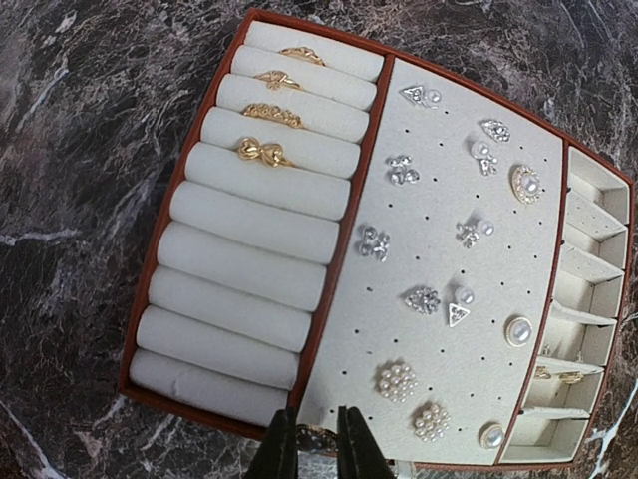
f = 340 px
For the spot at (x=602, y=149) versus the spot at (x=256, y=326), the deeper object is the spot at (x=602, y=149).
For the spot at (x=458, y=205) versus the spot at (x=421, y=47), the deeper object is the spot at (x=421, y=47).
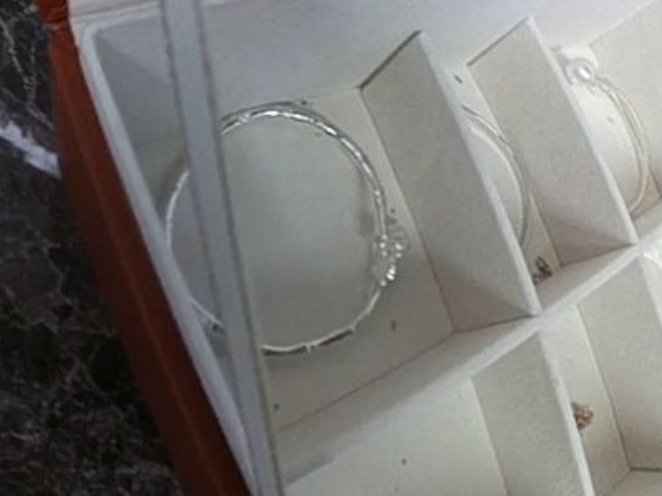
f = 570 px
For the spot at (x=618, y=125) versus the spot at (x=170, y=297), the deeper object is the spot at (x=618, y=125).
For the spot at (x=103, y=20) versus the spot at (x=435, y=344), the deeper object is the spot at (x=435, y=344).
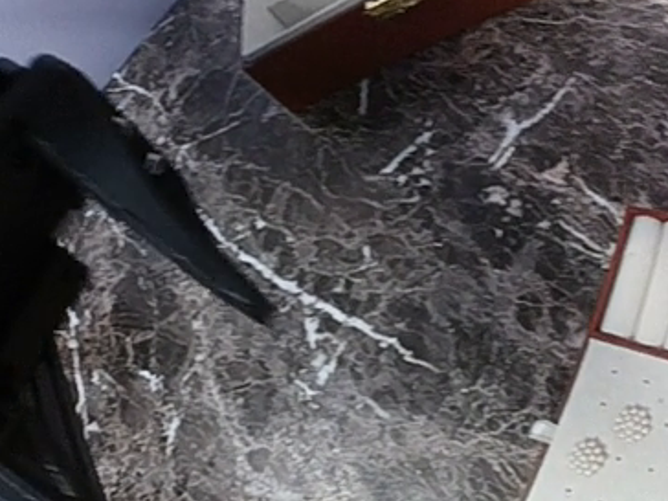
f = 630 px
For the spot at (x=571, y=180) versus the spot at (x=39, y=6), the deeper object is the spot at (x=39, y=6).
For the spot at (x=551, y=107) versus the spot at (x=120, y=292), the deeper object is the spot at (x=120, y=292).
